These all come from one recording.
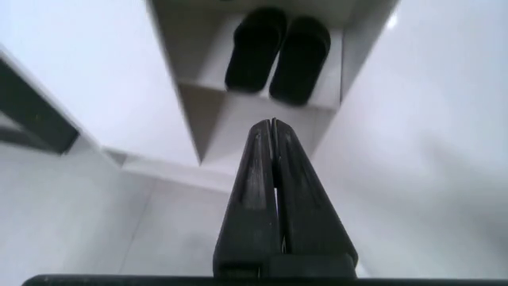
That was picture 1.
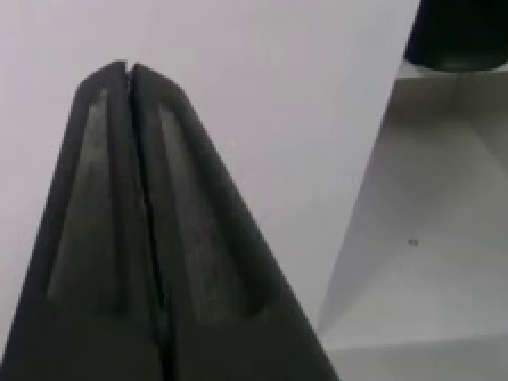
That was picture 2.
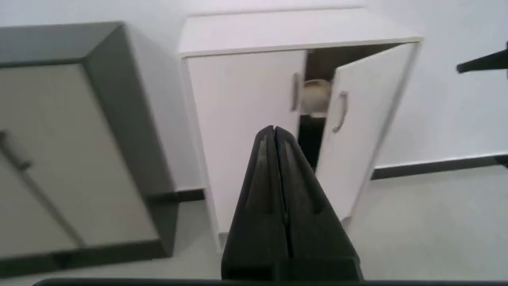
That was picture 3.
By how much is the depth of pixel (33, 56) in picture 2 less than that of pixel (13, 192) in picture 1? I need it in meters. 0.409
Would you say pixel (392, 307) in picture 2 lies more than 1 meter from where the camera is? No.
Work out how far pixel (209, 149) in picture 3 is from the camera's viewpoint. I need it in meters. 0.622
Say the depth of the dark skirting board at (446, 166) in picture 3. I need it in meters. 1.201
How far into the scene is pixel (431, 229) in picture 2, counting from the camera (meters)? 0.665
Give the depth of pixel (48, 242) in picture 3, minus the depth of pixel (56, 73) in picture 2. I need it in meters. 0.426
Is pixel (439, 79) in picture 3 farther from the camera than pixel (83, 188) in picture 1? Yes.
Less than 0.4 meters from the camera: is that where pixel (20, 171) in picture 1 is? No.
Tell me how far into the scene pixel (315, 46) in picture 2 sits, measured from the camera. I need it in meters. 0.367
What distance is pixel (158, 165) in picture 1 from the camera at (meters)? 0.783
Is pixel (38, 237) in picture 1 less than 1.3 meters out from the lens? Yes.
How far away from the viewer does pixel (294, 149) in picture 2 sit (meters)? 0.411
